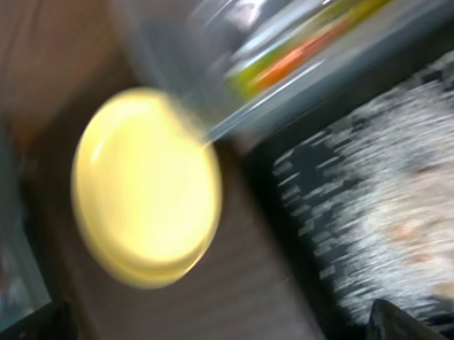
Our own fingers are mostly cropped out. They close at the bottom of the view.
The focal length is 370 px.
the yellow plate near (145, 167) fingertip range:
298 mm
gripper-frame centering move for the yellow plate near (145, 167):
left 75 mm / down 60 mm
